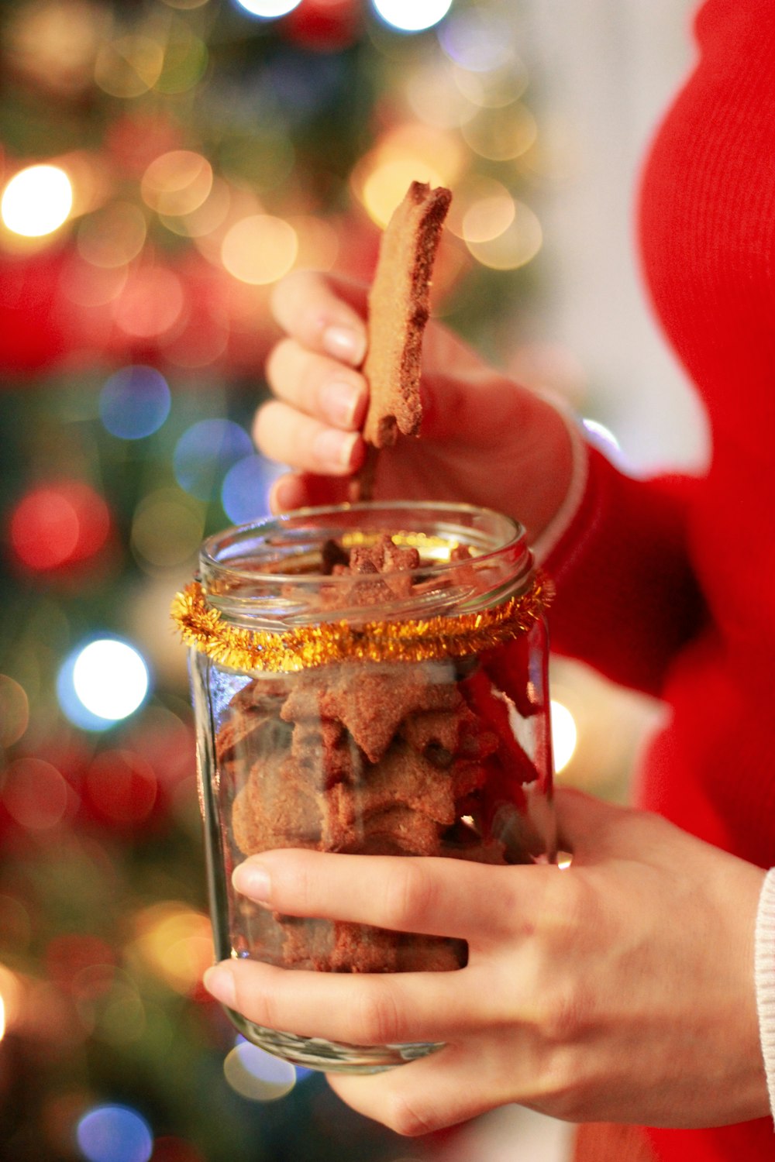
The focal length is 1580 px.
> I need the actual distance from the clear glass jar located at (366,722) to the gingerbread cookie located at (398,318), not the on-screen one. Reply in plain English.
Going straight from the clear glass jar located at (366,722) to the gingerbread cookie located at (398,318) covers 11.5 cm.
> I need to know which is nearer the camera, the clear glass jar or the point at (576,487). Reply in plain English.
For the clear glass jar versus the point at (576,487), closer to the camera is the clear glass jar.
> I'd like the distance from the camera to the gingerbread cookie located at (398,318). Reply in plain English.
From where the picture was taken, the gingerbread cookie located at (398,318) is about 44.3 cm away.
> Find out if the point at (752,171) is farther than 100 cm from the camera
no
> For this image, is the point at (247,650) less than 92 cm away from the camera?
yes
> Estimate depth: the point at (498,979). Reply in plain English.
Measured from the camera, the point at (498,979) is 41.0 cm away.
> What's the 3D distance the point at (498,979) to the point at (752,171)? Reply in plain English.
The Euclidean distance from the point at (498,979) to the point at (752,171) measures 25.7 cm.
